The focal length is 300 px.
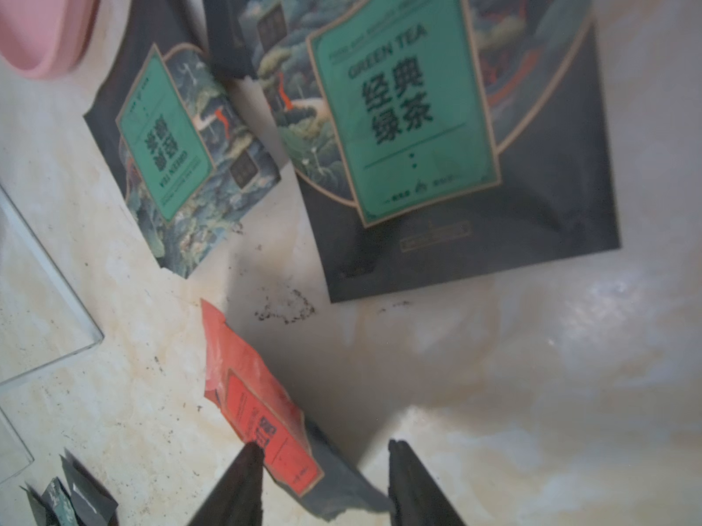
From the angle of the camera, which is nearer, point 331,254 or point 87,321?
point 331,254

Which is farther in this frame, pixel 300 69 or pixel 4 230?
pixel 4 230

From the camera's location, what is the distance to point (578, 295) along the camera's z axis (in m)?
0.077

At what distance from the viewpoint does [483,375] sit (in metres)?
0.090

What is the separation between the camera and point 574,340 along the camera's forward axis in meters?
0.079

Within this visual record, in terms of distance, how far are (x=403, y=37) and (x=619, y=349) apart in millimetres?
87

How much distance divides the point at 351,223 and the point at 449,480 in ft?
0.295

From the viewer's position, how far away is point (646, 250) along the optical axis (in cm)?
7.0

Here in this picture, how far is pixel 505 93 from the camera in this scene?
70mm

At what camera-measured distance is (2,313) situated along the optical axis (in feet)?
0.761

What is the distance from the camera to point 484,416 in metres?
0.093

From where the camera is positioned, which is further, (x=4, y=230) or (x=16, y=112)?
(x=4, y=230)

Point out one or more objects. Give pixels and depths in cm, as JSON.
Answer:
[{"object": "red-orange tea bag", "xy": [259, 400], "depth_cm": 9.7}]

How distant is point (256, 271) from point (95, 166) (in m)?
0.100

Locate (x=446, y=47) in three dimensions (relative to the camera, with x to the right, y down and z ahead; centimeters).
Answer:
(2.1, -4.5, 7.1)

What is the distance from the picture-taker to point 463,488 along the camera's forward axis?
10.2 centimetres

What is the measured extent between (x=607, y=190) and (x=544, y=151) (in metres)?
0.015

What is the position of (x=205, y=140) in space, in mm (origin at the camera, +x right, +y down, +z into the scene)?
(-51, -39, 100)
